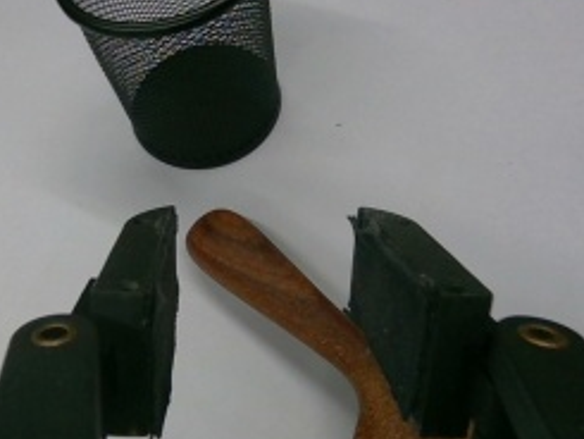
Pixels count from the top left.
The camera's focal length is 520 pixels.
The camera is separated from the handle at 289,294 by two hundred six millimetres.
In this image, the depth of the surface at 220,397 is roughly two hundred thirteen millimetres.
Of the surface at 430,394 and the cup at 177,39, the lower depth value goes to the surface at 430,394.
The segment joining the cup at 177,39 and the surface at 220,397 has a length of one hundred forty-three millimetres.
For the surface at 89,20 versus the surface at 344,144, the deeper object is the surface at 344,144.
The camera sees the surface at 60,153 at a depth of two hundred seventy-three millimetres.
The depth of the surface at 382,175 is two hundred fifty-eight millimetres.
